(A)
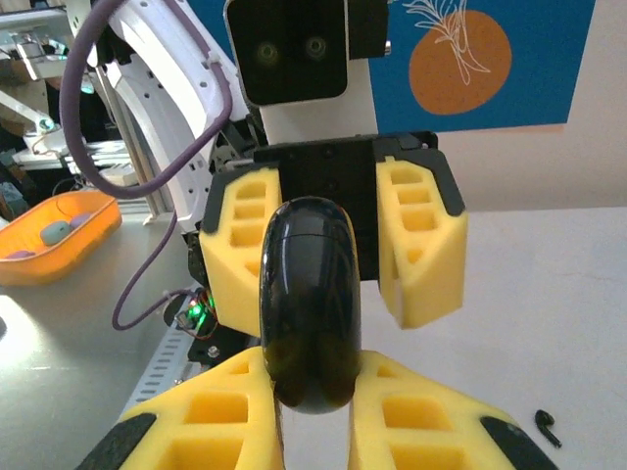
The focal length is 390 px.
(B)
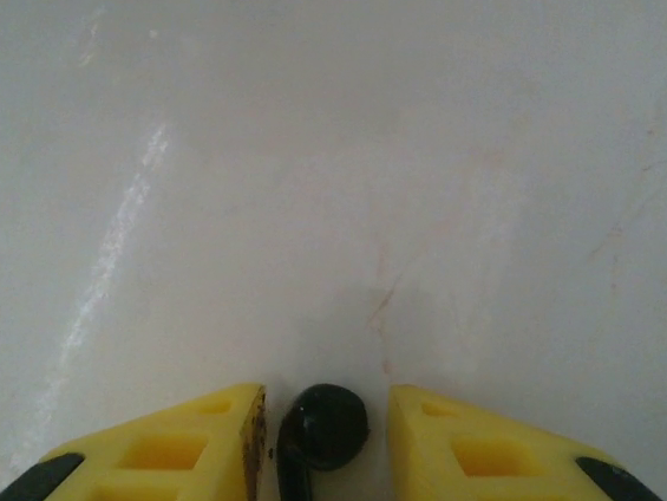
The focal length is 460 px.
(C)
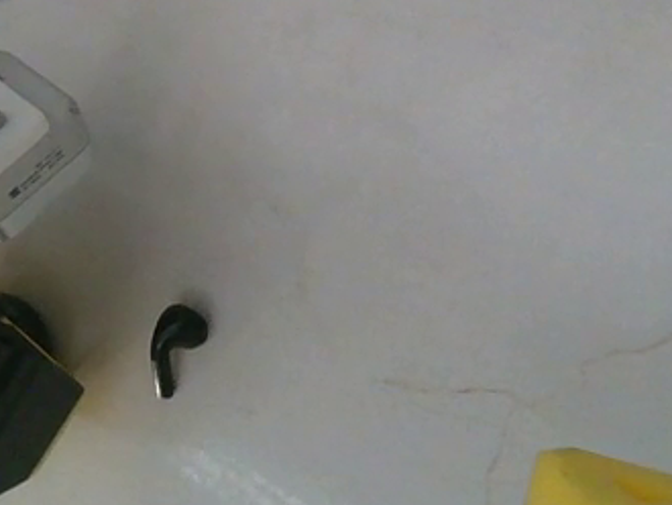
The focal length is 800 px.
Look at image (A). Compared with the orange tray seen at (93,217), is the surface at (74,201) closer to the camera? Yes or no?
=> No
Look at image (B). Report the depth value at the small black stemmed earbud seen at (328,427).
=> 3.5 inches
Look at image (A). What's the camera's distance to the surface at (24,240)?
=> 28.9 inches
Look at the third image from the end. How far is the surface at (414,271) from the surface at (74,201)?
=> 35.0 inches
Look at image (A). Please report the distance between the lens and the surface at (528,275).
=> 20.8 inches
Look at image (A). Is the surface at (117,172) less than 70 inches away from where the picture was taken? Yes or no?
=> Yes
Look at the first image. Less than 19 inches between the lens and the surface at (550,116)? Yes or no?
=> No
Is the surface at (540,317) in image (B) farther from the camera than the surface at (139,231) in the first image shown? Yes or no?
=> No
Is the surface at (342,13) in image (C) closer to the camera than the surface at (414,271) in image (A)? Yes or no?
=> No
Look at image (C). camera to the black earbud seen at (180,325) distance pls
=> 10.0 inches
